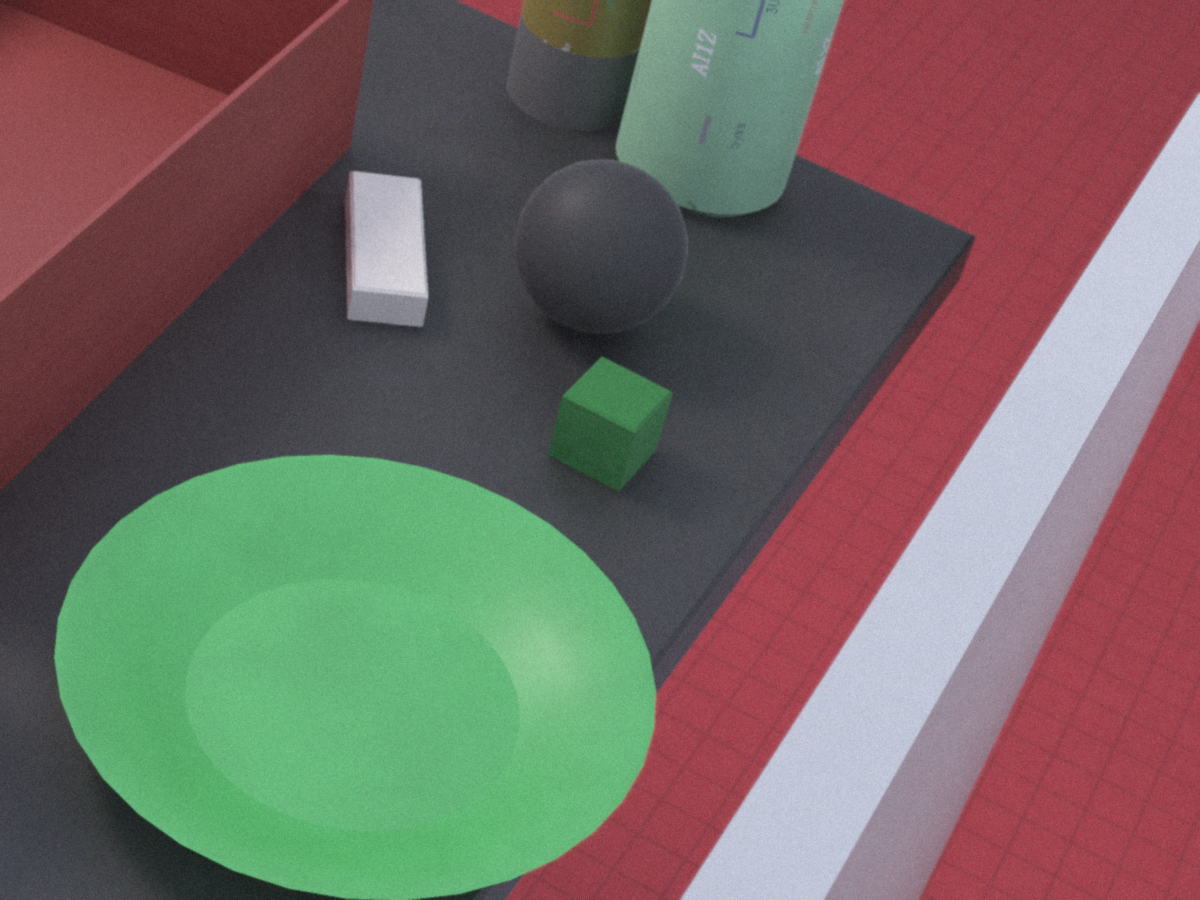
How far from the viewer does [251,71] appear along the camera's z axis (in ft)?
3.177

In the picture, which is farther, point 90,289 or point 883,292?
point 883,292

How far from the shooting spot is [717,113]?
950mm

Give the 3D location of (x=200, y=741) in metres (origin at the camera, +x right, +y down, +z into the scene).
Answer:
(-0.128, 0.093, 0.695)

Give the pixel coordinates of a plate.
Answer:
[355,677]

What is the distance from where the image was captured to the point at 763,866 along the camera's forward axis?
1.196 feet

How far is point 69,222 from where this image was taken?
34.89 inches

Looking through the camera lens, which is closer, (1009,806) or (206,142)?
(206,142)

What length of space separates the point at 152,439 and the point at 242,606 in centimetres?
9.3

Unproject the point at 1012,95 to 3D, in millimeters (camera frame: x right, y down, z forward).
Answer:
(527, -453, 2781)

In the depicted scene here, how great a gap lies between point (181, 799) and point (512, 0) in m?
2.144

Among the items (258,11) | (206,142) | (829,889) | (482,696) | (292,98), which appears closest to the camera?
(829,889)

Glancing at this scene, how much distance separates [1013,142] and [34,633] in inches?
84.11

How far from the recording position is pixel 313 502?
2.529ft

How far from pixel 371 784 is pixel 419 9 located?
50.3cm

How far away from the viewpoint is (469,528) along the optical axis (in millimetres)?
776

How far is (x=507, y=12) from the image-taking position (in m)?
2.675

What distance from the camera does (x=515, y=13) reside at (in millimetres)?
2677
